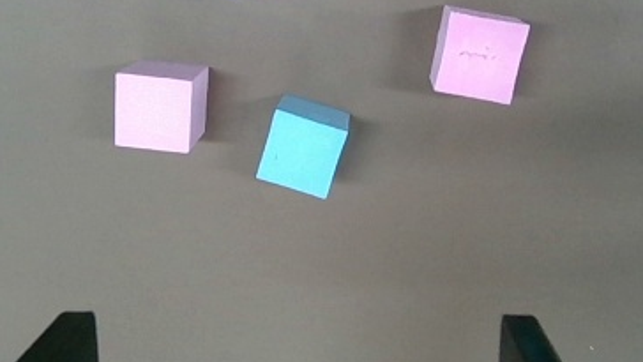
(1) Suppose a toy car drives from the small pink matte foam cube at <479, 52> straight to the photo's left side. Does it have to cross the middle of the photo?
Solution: Yes
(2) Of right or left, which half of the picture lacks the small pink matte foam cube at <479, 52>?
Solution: Left
